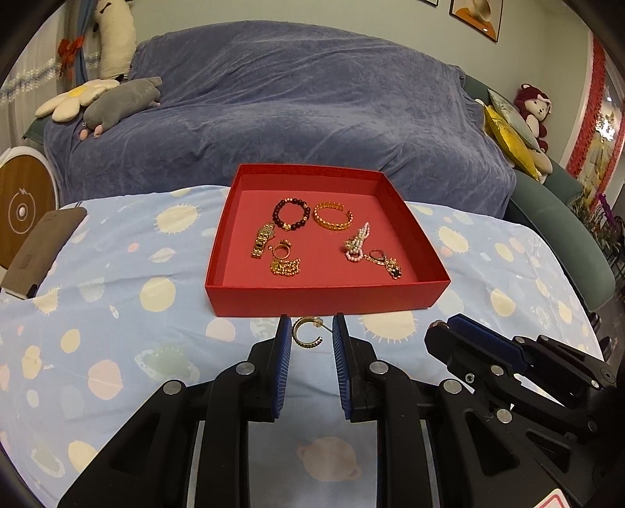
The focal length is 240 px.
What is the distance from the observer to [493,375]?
73mm

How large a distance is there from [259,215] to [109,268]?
0.23 m

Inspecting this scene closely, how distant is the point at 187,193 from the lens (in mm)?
348

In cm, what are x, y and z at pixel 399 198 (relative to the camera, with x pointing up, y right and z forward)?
(9.4, 12.5, 33.2)

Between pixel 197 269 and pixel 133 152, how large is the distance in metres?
0.75

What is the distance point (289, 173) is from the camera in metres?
0.37

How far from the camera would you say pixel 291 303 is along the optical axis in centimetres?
21.6

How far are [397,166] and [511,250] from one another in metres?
0.53

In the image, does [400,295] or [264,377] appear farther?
[400,295]

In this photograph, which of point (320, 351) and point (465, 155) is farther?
point (465, 155)

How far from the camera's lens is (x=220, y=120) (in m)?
0.69

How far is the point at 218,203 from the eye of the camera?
1.142ft

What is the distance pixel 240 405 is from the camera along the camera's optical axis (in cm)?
6.3

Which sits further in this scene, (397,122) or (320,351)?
(397,122)

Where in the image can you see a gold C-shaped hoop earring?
(306, 331)

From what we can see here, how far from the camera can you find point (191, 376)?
171 mm

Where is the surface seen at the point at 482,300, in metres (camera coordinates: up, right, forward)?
(-0.054, 0.237, 0.279)

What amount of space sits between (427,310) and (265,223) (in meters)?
0.24

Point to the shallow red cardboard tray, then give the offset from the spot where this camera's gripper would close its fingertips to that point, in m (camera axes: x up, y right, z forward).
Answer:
(327, 301), offset (-0.001, 0.013, 0.089)
